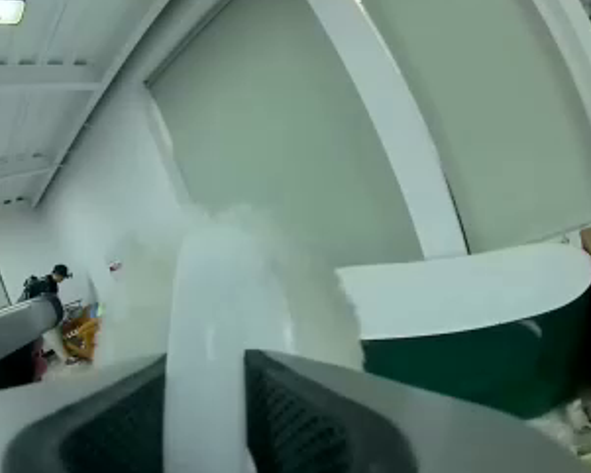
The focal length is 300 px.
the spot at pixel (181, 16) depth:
1.53 m
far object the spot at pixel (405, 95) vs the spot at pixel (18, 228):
the spot at pixel (18, 228)
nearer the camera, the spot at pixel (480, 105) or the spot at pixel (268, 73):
the spot at pixel (480, 105)
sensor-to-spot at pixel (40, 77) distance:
1.42 m
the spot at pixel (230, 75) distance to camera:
1.74 m
